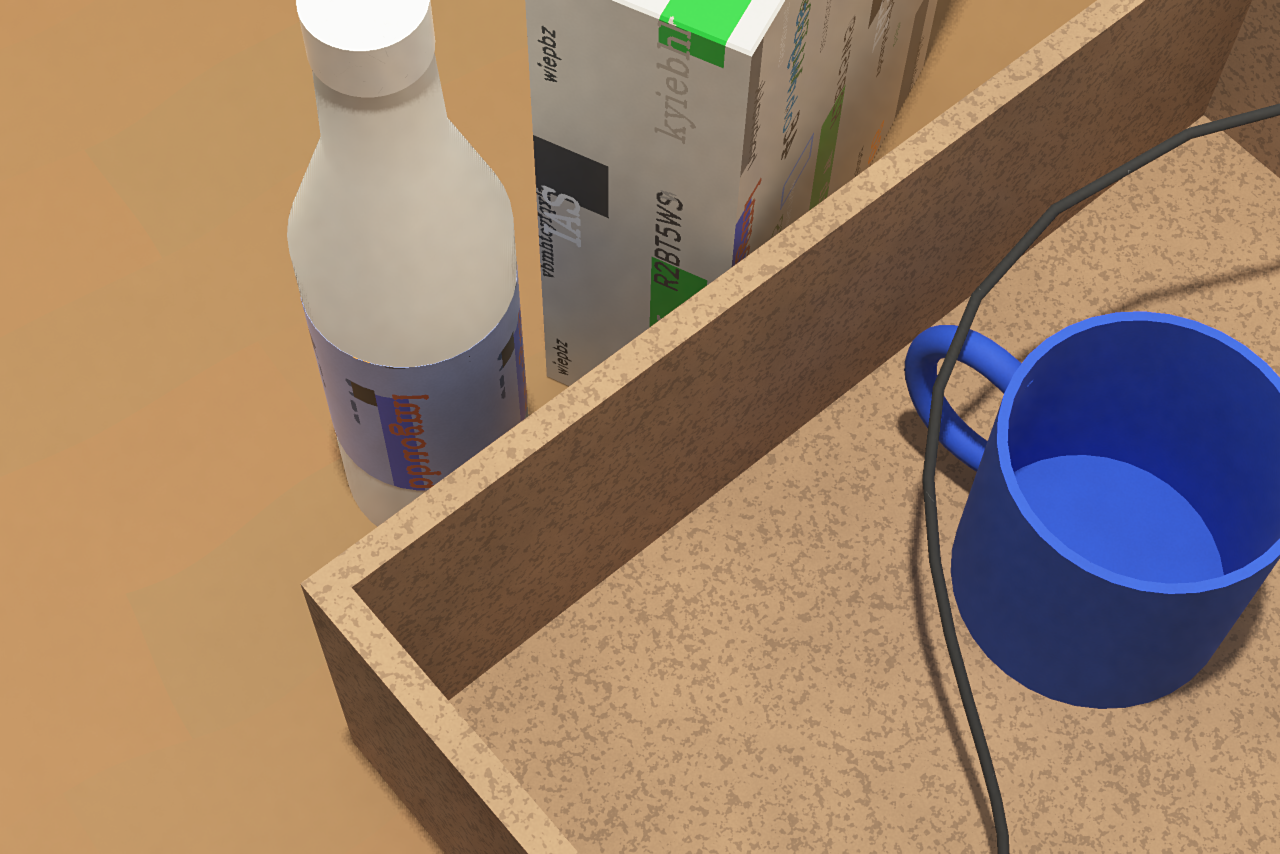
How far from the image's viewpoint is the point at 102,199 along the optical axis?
0.715 m

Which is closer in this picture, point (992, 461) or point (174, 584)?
point (992, 461)

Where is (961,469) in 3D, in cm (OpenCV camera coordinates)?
(10.4, 1.4, 66.7)

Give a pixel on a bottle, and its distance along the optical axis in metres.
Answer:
(402, 259), 0.520 metres

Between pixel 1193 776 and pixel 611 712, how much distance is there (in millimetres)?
176

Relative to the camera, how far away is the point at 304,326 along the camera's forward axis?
692 mm

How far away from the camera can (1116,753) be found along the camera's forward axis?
0.622 metres

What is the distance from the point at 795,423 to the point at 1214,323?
150mm

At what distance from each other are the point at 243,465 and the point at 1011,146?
263 mm

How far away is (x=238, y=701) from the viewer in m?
0.630

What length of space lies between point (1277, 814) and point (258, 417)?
342 millimetres

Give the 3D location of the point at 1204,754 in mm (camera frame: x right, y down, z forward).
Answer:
(171, 99, 623)

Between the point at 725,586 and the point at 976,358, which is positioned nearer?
the point at 976,358

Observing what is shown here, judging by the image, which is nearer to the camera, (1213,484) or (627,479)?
(627,479)

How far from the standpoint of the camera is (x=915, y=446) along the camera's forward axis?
67.1 cm

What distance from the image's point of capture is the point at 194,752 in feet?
2.041

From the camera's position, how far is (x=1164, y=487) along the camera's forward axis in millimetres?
660

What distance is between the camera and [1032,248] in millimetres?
707
